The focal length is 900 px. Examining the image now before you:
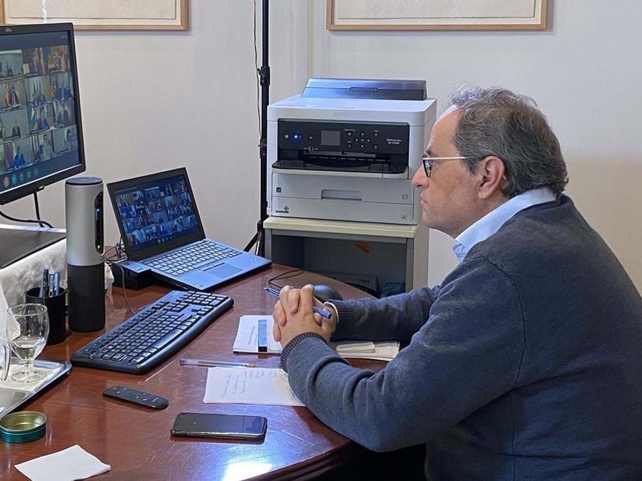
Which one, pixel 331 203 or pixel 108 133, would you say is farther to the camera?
pixel 108 133

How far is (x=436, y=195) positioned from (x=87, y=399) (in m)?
0.71

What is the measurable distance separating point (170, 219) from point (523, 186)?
1.12 meters

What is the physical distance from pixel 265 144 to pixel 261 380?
1885mm

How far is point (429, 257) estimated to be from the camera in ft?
12.3

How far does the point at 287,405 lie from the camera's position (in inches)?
59.3

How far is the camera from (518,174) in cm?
152

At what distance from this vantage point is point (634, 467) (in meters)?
1.43

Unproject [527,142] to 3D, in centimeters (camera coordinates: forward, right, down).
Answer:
(151, 34, -16)

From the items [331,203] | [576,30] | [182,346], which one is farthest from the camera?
[576,30]

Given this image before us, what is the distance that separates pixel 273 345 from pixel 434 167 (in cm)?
47

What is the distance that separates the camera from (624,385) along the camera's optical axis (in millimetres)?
1397

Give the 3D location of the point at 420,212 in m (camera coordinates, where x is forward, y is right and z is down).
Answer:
(2.75, 0.30, -0.08)

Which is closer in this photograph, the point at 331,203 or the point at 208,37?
the point at 331,203

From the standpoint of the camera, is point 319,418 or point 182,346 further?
point 182,346

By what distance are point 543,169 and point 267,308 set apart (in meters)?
0.75

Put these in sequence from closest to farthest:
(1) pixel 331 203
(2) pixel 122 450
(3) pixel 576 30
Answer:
(2) pixel 122 450
(1) pixel 331 203
(3) pixel 576 30

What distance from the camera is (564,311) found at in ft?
4.47

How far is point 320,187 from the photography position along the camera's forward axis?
2.77m

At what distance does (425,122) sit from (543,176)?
1195 mm

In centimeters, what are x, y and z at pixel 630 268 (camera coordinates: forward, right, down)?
(356, 121, 11)

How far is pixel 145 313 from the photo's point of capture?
6.21 feet

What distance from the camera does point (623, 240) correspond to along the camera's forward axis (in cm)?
354
